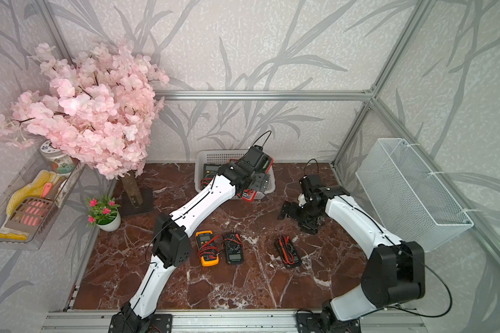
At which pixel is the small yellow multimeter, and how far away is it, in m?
(208, 252), 0.872 m
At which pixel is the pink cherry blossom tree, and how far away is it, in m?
(101, 103), 0.536 m
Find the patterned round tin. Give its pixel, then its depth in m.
(66, 164), 0.736 m
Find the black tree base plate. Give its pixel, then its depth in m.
(126, 206), 1.048 m
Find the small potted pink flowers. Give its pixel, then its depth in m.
(103, 213), 0.878 m
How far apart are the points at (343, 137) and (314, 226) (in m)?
0.613
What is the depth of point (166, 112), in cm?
104.6
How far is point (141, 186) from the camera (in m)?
1.137
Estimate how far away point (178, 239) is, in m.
0.517
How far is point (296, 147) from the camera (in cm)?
121.4
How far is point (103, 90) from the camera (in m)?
0.542
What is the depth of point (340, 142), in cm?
118.1
